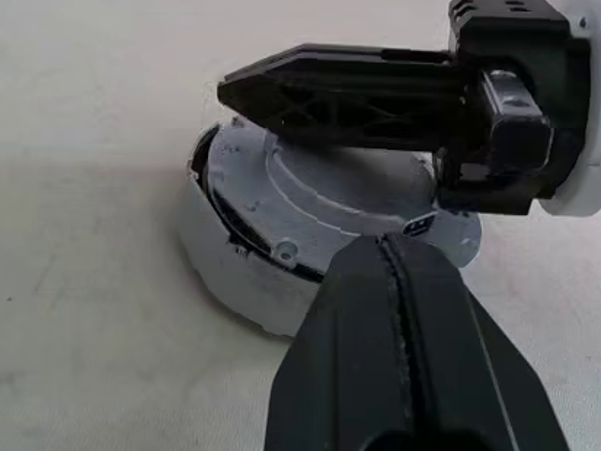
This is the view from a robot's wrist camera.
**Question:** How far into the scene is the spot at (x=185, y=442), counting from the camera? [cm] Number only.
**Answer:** 15.3

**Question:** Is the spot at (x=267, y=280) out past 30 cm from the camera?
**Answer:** No

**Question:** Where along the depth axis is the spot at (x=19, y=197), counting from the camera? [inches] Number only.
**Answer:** 7.9

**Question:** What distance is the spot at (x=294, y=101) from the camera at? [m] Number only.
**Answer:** 0.165

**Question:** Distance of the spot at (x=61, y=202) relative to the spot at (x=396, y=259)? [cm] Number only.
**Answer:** 15.9

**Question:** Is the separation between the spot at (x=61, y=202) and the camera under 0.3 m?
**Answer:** Yes

